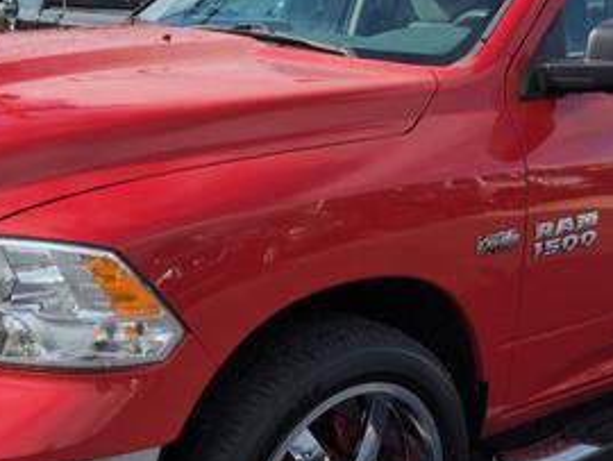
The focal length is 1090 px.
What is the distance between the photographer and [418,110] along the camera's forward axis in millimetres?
2578

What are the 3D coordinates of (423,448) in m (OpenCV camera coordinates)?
(0.30, 0.55, 2.73)

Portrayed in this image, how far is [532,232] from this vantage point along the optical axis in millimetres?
2776

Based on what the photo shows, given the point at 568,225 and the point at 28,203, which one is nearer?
the point at 28,203

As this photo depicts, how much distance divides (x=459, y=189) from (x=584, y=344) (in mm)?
802

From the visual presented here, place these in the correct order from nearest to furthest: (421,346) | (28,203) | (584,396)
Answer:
1. (28,203)
2. (421,346)
3. (584,396)

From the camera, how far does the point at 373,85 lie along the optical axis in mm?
2580

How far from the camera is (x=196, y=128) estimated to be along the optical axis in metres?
2.28

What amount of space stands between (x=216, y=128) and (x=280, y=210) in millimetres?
223

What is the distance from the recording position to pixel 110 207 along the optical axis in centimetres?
208

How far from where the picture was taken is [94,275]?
204 centimetres

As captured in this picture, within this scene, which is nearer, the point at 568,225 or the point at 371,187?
the point at 371,187

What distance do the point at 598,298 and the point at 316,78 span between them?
1.07m

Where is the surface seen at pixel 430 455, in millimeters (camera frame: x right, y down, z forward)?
(313, 569, 2729)

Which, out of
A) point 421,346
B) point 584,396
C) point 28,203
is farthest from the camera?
point 584,396

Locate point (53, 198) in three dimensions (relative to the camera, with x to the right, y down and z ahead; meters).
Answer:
(-0.47, -0.06, 2.07)

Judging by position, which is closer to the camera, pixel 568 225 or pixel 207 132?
pixel 207 132

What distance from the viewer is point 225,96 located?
2.43 m

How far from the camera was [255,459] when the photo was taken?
7.46 feet

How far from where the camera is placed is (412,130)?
8.34 feet

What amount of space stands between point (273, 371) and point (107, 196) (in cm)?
53

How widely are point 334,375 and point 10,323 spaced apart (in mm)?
716

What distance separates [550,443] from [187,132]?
1510 mm
